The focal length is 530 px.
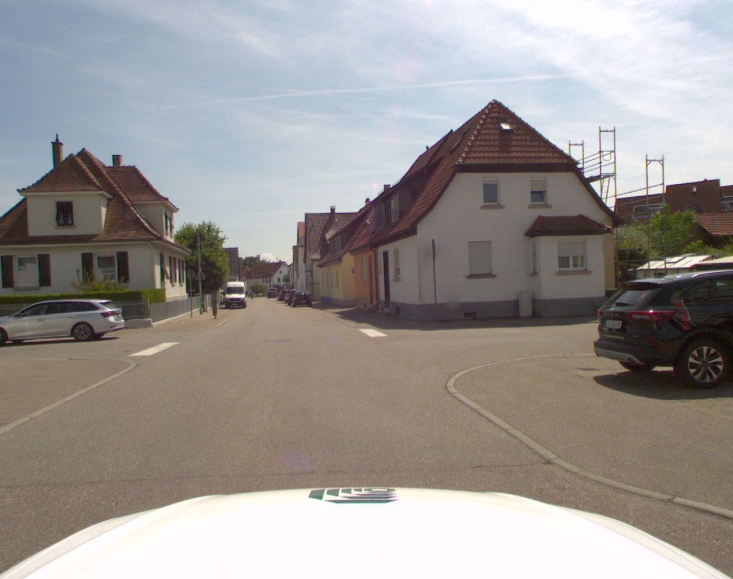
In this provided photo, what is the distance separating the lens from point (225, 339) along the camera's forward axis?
16595 millimetres

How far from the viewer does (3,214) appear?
90.2 feet

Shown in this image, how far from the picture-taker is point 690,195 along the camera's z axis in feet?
245

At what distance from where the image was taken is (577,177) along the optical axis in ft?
75.0

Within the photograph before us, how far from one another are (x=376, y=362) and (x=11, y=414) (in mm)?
6353

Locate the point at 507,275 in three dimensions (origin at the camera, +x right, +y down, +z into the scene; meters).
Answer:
(5.82, -0.56, 22.32)

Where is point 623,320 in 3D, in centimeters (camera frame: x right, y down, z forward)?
(384, 46, 815)

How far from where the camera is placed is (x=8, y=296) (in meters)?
26.8

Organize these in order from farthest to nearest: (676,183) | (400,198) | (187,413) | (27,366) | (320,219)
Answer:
(676,183), (320,219), (400,198), (27,366), (187,413)

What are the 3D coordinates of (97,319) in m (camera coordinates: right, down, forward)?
(-9.10, 1.00, 17.47)

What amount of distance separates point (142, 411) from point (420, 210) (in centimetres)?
1785

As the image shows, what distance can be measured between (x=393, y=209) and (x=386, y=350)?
16.7 m

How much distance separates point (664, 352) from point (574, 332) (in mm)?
8216

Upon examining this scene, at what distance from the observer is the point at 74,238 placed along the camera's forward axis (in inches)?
1072

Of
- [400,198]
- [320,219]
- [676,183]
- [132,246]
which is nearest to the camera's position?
[400,198]

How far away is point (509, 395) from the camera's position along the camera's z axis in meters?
7.55

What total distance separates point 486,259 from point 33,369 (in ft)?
55.3

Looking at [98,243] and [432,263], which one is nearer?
[432,263]

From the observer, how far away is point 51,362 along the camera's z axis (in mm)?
11306

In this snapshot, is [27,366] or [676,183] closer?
[27,366]

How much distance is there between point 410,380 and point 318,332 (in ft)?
32.4

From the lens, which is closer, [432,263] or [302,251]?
[432,263]

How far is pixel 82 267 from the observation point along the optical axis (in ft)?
90.3
